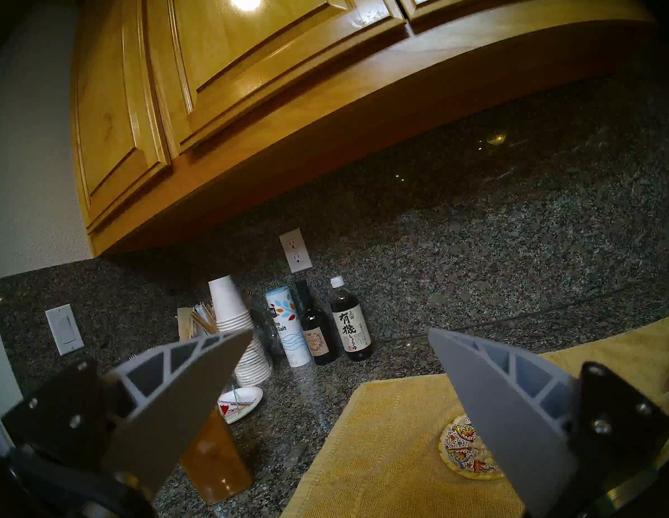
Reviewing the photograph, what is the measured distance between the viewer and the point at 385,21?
0.294m

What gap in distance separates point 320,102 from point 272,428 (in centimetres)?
54.4

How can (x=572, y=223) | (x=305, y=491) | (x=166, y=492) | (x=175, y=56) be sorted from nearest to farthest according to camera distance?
(x=305, y=491), (x=166, y=492), (x=175, y=56), (x=572, y=223)

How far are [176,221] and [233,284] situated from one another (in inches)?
8.23

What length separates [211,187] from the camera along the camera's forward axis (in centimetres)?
49.5

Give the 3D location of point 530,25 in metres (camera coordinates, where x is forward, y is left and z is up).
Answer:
(0.247, -0.238, 0.285)

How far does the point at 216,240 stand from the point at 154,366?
0.835 m

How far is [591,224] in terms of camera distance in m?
0.474

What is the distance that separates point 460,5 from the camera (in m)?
0.265

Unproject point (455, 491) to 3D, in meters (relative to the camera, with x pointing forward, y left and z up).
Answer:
(0.231, -0.122, -0.236)

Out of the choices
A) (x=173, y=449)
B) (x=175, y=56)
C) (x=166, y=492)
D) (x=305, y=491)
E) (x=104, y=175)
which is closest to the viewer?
(x=173, y=449)

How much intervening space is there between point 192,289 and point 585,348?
1.053 m

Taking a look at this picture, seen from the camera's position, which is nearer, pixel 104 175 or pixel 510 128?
pixel 510 128

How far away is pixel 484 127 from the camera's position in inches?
20.59

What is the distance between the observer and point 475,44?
0.916ft

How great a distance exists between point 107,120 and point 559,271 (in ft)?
3.467

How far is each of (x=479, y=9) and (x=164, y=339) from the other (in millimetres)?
1033

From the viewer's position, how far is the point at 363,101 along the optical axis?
354 millimetres

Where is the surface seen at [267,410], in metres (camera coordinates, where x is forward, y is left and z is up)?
(0.532, 0.138, -0.313)

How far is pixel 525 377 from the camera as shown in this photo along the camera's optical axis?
0.066 meters

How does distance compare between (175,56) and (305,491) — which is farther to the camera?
(175,56)

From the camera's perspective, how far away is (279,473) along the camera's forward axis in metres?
0.346
